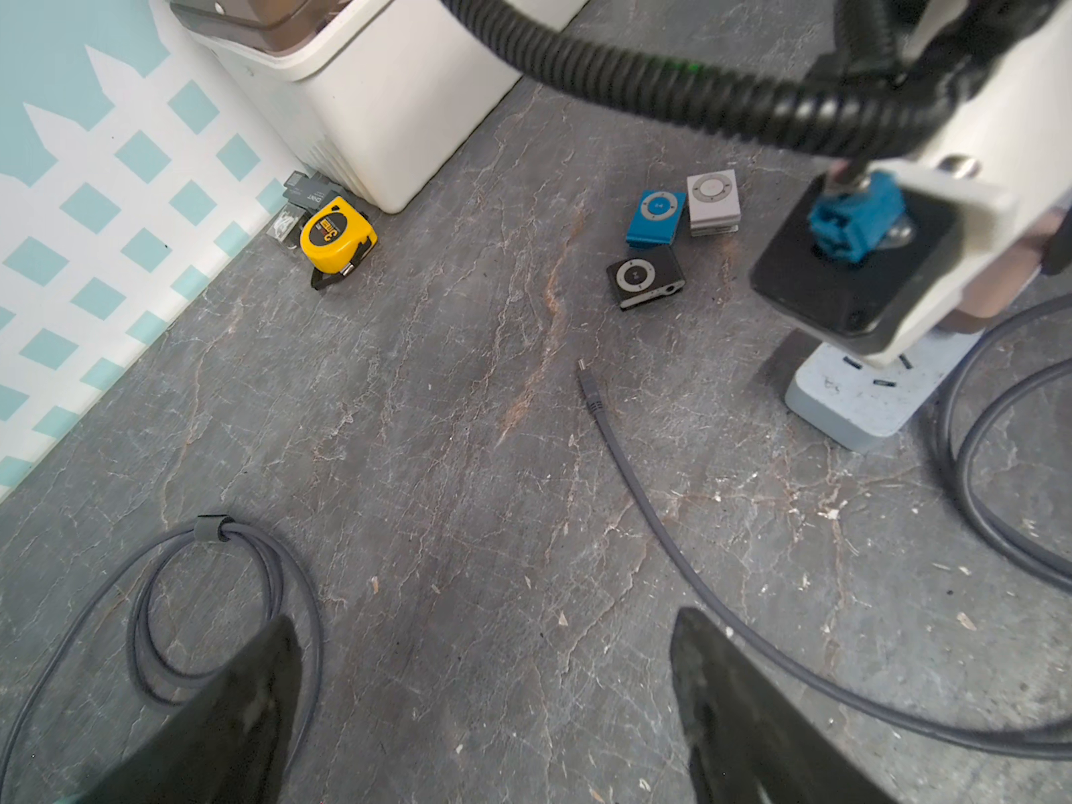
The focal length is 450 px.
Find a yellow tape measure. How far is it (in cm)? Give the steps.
Position in the image: (336, 238)
Opposite edges: (311, 261), (363, 216)
Span in the image = √((363 - 311)² + (261 - 216)²) = 69 px
Real span ≈ 5.5 cm
Depth = focal length × real span / span in the image = 450 × 5.5 / 69 = 35.9 cm
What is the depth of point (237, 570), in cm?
30.2
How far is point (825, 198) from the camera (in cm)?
9.4
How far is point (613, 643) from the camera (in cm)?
21.9
